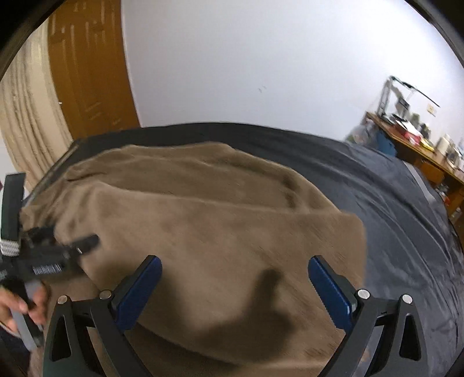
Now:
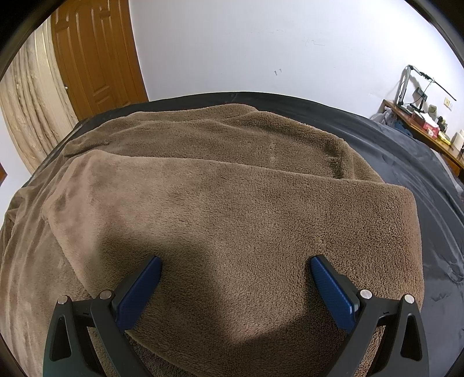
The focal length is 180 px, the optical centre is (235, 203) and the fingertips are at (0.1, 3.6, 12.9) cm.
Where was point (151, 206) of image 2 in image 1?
[147, 232]
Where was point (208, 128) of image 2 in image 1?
[190, 166]
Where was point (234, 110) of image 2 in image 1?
[211, 150]
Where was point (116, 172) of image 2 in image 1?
[119, 204]
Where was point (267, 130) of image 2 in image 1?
[238, 168]
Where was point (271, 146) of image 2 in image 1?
[240, 182]
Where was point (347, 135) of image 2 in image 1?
[311, 163]
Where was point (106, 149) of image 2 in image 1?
[106, 179]
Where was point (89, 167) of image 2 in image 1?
[95, 198]
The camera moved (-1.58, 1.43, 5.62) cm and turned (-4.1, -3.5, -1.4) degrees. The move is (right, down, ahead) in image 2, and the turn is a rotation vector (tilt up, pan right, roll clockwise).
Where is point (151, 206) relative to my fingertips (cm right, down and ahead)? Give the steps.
Match in image 1: (147, 232)
Lens distortion: too large to triangulate
Depth by eye ≈ 11.8 cm
Right of the camera ≈ -5.9 cm
Down from the camera ≈ 0.2 cm
From the fingertips = (right, down, depth) - fingertips = (-5.9, 0.2, 11.8) - (0.1, 3.6, 12.9) = (-6.0, -3.4, -1.1) cm
Is that point where the fingertips would close? no
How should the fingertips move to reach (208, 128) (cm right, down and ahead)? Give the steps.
Match in image 1: (190, 166)
Lens distortion: too large to triangulate
Depth by eye ≈ 18.2 cm
Right of the camera ≈ -2.8 cm
Down from the camera ≈ -8.3 cm
From the fingertips = (right, down, depth) - fingertips = (-2.8, -8.3, 18.2) - (0.1, 3.6, 12.9) = (-2.9, -11.9, 5.3) cm
Is that point where the fingertips would close? no
